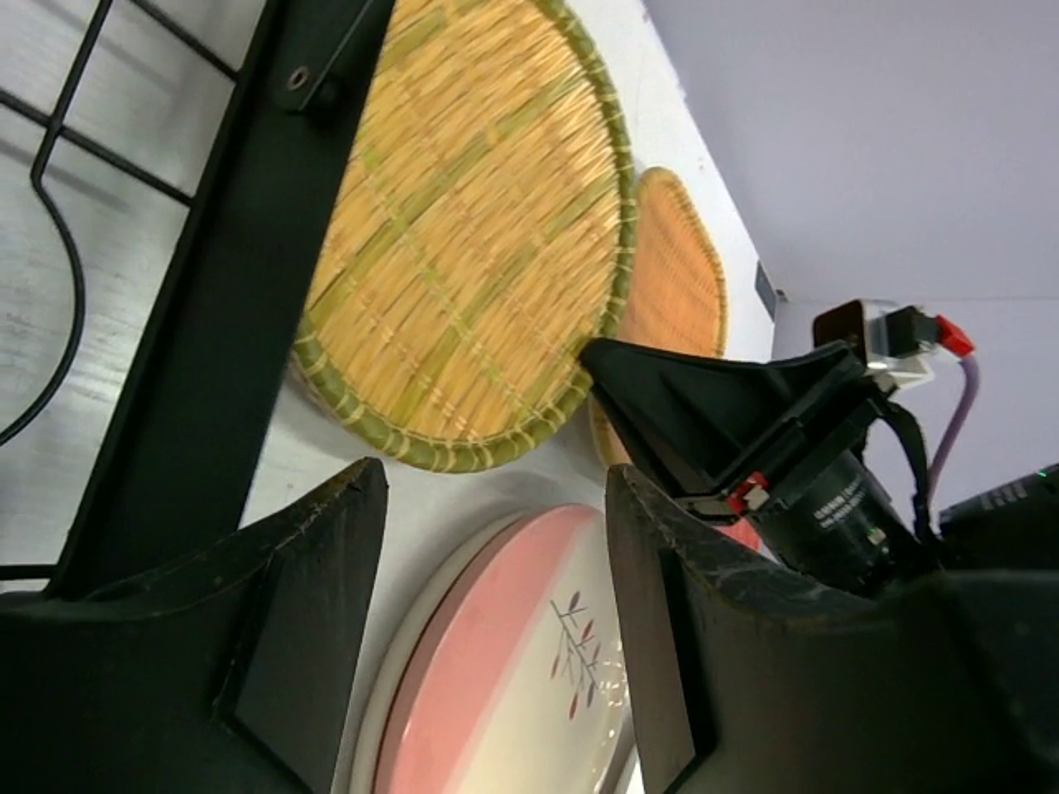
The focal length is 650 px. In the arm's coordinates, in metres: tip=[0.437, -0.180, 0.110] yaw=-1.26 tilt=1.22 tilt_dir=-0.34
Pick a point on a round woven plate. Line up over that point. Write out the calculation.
Round woven plate: pixel (475, 257)
Spot straight below the gripper: (298, 456)
Gap right in the picture ≈ 0.085 m
Gap up in the picture ≈ 0.069 m
Picture right, in the arm's axes = (cos(yaw), sin(yaw)) = (cos(-1.26), sin(-1.26)) = (0.306, -0.952)
Picture up, in the arm's axes = (-sin(yaw), cos(yaw)) = (0.952, 0.306)
Move = gap right × picture right + gap up × picture up = 0.085 × (0.306, -0.952) + 0.069 × (0.952, 0.306) = (0.092, -0.060) m
New position = tip + move = (0.437, -0.180) + (0.092, -0.060) = (0.529, -0.240) m
Distance to move = √(0.092² + (-0.060)²) = 0.110 m
Already lined up (within 0.02 m)? 0.110 ≥ 0.02, so no
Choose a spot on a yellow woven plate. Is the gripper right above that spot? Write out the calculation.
Yellow woven plate: pixel (679, 298)
Spot straight below the gripper: (298, 456)
Gap right in the picture ≈ 0.344 m
Gap up in the picture ≈ 0.080 m
Picture right, in the arm's axes = (cos(yaw), sin(yaw)) = (cos(-1.26), sin(-1.26)) = (0.306, -0.952)
Picture up, in the arm's axes = (-sin(yaw), cos(yaw)) = (0.952, 0.306)
Move = gap right × picture right + gap up × picture up = 0.344 × (0.306, -0.952) + 0.080 × (0.952, 0.306) = (0.181, -0.303) m
New position = tip + move = (0.437, -0.180) + (0.181, -0.303) = (0.618, -0.483) m
Distance to move = √(0.181² + (-0.303)²) = 0.353 m
Lined up (within 0.02 m)? 0.353 ≥ 0.02, so no
